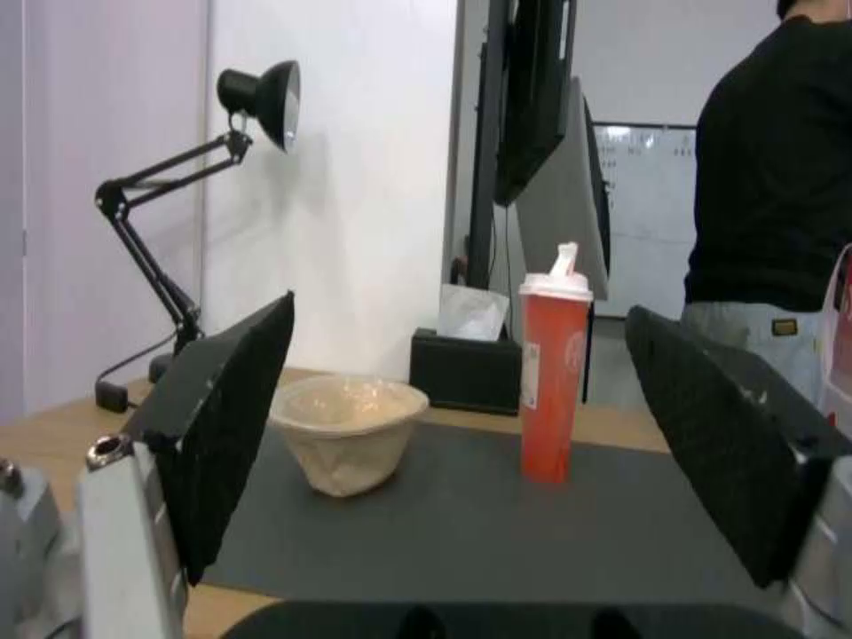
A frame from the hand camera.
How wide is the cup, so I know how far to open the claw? about 7.0 cm
